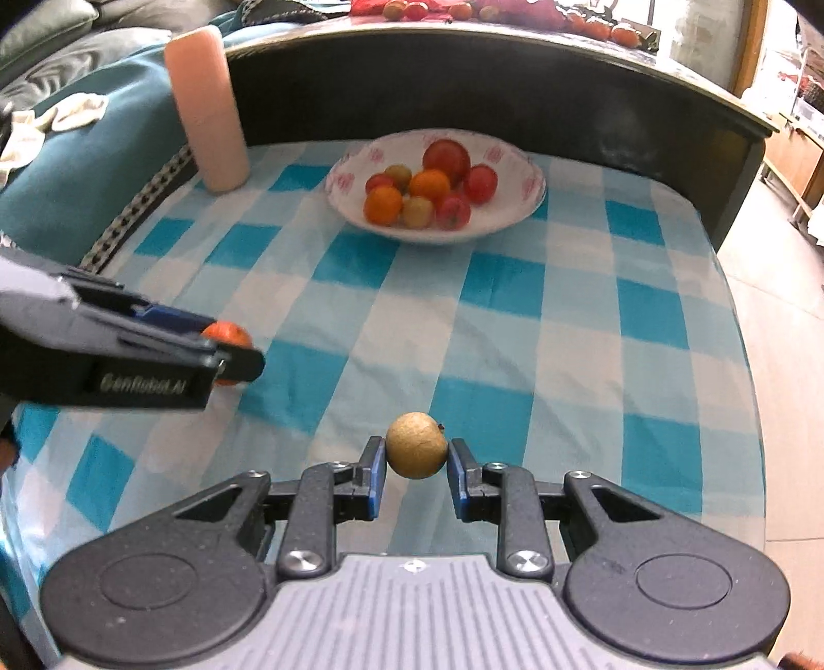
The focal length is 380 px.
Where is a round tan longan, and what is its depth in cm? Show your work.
Location: (416, 452)
Edges: (416, 412), (416, 479)
Size in the image = 479 - 412 = 67 px
Physical size ≈ 2.5 cm
Distance = focal length · physical size / size in the image = 380 · 2.5 / 67 = 14.2 cm
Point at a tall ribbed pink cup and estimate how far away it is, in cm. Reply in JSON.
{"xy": [209, 109], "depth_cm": 26.9}
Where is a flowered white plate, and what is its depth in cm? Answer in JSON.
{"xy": [531, 199], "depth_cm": 27.4}
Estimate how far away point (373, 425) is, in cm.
20.4
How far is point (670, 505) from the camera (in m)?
0.162
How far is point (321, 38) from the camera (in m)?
0.276
